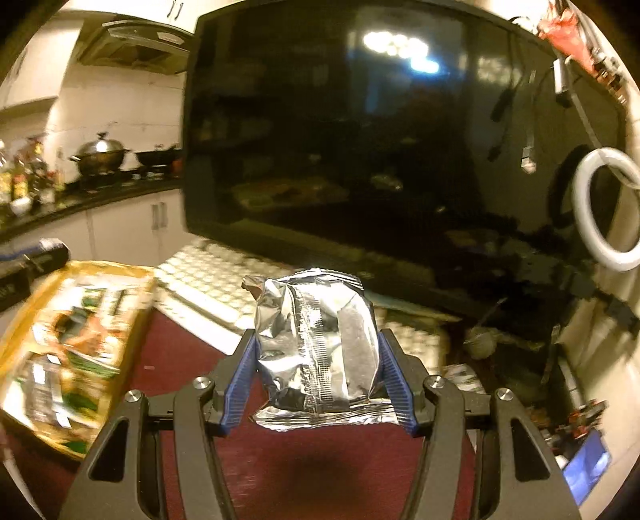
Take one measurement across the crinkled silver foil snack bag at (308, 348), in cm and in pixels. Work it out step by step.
Actual size ≈ 5.5 cm
Endpoints: (258, 352), (378, 343)
Size in pixels = √((378 − 258)² + (352 − 343)²) = 120 px
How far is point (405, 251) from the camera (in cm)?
30.3
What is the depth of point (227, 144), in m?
0.319
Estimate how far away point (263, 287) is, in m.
0.120
